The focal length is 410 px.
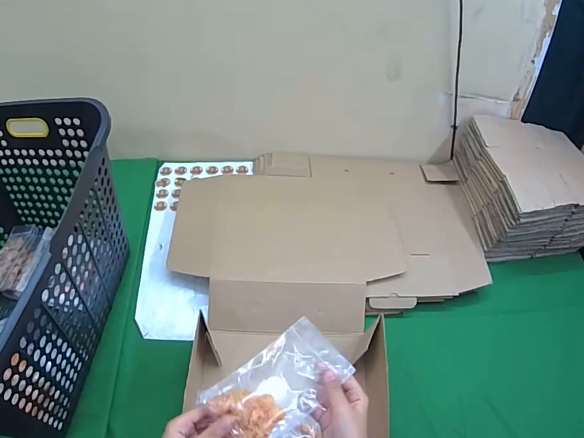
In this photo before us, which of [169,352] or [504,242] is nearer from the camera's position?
[169,352]

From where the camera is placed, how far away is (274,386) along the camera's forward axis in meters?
0.45

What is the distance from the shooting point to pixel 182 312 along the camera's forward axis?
2.516 ft

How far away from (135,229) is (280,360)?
1.759ft

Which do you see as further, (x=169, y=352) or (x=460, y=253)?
(x=460, y=253)

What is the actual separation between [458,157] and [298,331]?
0.78 meters

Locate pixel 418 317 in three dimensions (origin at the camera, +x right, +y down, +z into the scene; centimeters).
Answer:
(25.8, 19.4, 77.1)

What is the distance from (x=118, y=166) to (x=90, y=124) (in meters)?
0.34

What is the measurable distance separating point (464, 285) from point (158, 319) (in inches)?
25.44

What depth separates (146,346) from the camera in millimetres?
716

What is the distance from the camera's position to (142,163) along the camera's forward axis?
978mm

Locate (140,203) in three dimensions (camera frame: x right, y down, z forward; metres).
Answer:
(-0.353, -0.037, 0.904)

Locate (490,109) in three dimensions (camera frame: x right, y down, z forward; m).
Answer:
(0.549, -0.279, 0.978)

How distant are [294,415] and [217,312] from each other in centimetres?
35.7

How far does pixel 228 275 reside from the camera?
0.77 meters

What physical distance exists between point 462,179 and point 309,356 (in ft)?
2.54

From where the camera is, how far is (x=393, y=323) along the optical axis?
766mm

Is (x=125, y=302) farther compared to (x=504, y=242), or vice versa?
(x=504, y=242)

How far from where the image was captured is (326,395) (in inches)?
17.78

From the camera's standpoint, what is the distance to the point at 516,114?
99.7cm

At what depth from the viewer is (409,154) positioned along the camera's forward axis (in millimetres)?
1075
